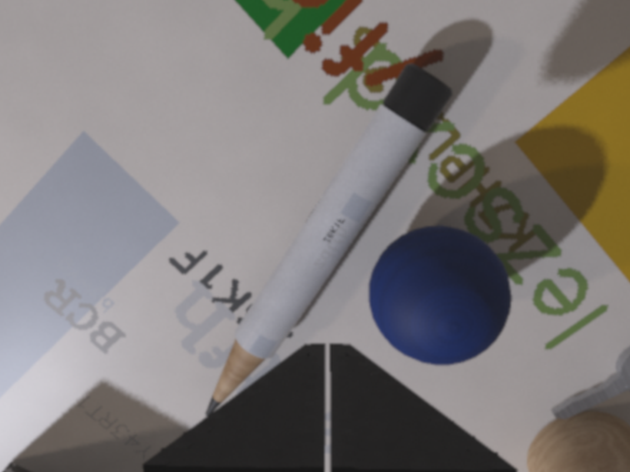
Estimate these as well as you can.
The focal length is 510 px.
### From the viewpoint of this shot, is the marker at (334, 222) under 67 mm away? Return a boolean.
False

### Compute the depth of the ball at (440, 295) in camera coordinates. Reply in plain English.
I'd say 138 mm.

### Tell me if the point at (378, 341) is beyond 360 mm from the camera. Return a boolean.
False

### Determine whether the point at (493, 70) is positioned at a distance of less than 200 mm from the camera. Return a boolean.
True

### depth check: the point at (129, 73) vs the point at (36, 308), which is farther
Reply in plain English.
The point at (36, 308) lies farther out.

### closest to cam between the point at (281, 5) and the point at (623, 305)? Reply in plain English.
The point at (281, 5) sits closer.

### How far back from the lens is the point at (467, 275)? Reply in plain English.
Estimated at 139 mm.

